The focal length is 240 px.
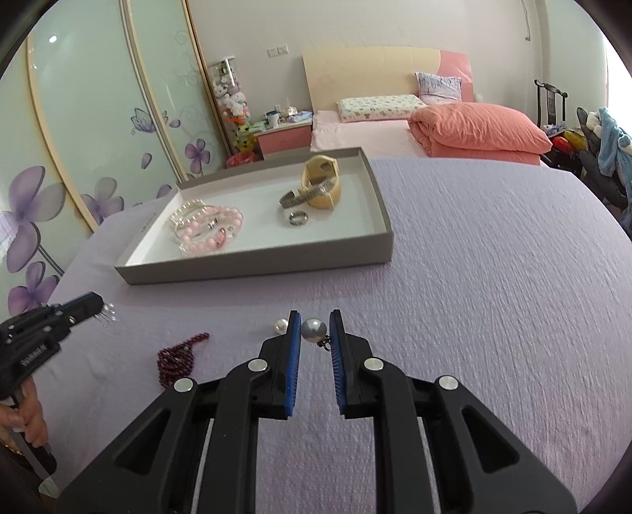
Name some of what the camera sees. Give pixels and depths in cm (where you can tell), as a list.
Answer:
- dark red bead strand [178, 356]
- grey tray [257, 267]: 21.8 cm
- pink bed [395, 131]: 128.5 cm
- yellow watch [322, 182]
- silver cuff [304, 196]: 26.1 cm
- grey pearl earring [314, 329]: 11.1 cm

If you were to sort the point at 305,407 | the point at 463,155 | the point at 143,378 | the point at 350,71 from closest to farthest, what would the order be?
the point at 305,407
the point at 143,378
the point at 463,155
the point at 350,71

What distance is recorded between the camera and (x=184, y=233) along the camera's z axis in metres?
0.291

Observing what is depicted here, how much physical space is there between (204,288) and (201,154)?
73.46 inches

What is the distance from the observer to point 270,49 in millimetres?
1479

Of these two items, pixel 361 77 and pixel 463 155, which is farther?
pixel 361 77

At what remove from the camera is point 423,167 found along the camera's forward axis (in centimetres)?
33.3

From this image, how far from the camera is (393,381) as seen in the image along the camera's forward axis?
64mm

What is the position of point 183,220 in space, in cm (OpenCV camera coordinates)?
(-20.1, -5.5, 32.8)

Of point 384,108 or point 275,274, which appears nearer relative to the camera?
point 275,274

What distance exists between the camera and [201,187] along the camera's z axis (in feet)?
1.244

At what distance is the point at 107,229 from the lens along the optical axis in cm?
42.1

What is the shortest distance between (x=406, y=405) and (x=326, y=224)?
225 mm

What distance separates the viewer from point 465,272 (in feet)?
0.617

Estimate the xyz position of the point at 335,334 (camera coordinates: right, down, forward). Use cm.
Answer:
(0.8, 3.1, 9.3)

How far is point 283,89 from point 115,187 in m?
1.577

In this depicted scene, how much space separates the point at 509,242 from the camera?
0.653ft

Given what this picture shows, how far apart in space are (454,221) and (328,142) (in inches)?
47.83
